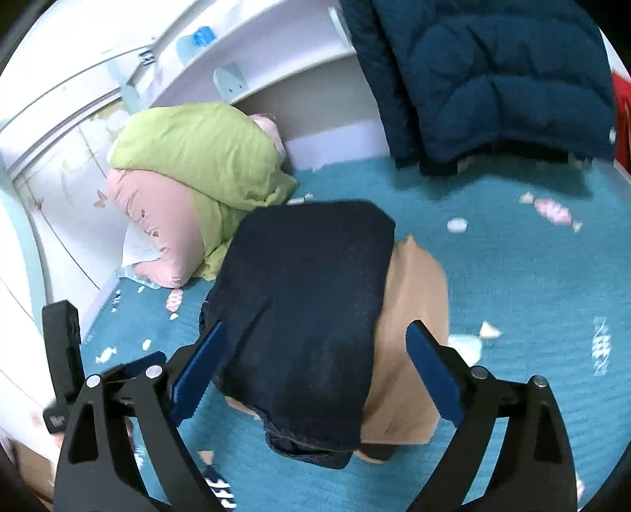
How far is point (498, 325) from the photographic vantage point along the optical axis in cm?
27.7

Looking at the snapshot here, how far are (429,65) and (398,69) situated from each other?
0.061 metres

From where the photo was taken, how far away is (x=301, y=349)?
0.261 meters

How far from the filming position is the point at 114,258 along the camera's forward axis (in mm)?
931

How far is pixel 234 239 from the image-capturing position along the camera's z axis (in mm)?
383

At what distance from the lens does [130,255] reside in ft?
2.364

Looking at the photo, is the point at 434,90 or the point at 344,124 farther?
the point at 344,124

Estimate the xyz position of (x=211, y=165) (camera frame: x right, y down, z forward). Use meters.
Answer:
(-0.272, -0.238, 0.562)

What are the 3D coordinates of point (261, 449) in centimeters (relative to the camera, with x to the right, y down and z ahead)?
(-8.2, 29.2, 27.6)

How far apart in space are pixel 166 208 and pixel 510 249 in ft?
2.564

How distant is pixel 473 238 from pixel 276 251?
0.371 m

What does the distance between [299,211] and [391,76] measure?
1.012ft

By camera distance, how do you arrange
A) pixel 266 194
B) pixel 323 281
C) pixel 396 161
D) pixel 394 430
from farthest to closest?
pixel 266 194 → pixel 396 161 → pixel 323 281 → pixel 394 430

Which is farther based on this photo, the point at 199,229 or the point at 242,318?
the point at 199,229

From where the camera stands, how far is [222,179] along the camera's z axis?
1.879ft

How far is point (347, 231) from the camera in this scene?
0.319 m

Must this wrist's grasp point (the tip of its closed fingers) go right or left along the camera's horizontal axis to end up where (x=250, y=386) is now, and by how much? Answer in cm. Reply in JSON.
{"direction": "left", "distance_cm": 8.2}

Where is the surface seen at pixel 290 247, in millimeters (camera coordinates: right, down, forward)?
(-36, -12, 337)

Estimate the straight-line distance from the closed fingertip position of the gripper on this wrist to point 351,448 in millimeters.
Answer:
140

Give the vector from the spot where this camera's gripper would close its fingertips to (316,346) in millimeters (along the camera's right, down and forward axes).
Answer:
(0, 63, 127)

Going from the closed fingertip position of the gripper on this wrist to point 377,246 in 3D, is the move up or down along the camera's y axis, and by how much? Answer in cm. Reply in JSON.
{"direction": "up", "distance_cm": 4.9}

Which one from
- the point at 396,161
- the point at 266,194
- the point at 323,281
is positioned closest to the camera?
the point at 323,281

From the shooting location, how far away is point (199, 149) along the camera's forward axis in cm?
55.2

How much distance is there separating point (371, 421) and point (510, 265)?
1.129ft

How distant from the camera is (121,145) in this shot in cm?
54.8

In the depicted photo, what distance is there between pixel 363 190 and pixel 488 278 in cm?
44.5

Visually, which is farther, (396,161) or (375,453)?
(396,161)
